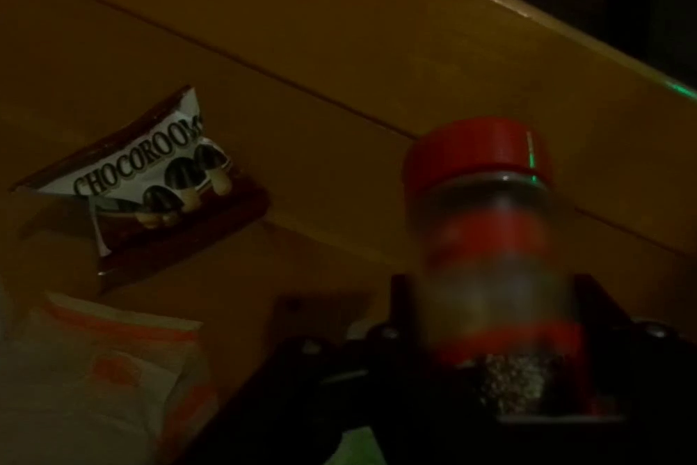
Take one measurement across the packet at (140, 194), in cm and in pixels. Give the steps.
Physical span ≈ 8.0 cm
Edge pixels: (107, 136), (178, 259)
Span in pixels = √((178 − 107)² + (259 − 136)²) = 142 px
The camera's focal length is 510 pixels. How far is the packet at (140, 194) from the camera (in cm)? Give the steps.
Distance from the camera = focal length × physical span ÷ span in pixels = 510 × 8.0 ÷ 142 = 28.7 cm
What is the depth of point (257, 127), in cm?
28.6
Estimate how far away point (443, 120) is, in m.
0.287
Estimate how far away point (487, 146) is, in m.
0.155
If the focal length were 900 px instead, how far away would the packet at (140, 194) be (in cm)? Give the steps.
Distance from the camera = focal length × physical span ÷ span in pixels = 900 × 8.0 ÷ 142 = 50.7 cm
